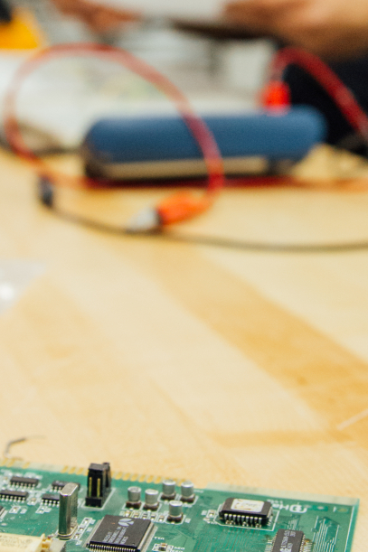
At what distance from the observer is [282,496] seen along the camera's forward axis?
0.45m

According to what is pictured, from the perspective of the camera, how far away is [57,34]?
8.84 feet

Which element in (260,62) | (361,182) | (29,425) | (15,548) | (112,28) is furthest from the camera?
(260,62)

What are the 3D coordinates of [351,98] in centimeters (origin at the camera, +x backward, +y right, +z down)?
(-139, 23, -24)

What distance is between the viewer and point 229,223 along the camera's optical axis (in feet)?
2.91

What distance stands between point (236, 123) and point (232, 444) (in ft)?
1.78

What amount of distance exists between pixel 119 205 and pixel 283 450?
1.55ft

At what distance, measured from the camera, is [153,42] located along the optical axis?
13.4ft

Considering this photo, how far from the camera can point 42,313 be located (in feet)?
2.19

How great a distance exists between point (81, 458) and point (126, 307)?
8.2 inches

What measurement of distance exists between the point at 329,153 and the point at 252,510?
792mm

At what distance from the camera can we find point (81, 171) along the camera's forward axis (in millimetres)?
1043

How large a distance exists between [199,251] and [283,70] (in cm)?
77

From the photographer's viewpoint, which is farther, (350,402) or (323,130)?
(323,130)

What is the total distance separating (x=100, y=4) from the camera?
1401mm

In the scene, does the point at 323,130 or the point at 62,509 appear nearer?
the point at 62,509

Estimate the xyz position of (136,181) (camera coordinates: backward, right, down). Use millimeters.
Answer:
(-1000, -46, -91)

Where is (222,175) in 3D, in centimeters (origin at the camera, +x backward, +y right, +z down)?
(-102, 4, -10)

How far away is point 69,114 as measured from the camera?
3.62 ft

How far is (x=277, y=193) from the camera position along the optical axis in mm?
992

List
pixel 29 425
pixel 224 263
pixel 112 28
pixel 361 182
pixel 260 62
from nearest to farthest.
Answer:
1. pixel 29 425
2. pixel 224 263
3. pixel 361 182
4. pixel 112 28
5. pixel 260 62

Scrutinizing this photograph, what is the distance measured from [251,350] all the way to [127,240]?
9.4 inches

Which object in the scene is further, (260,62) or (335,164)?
(260,62)
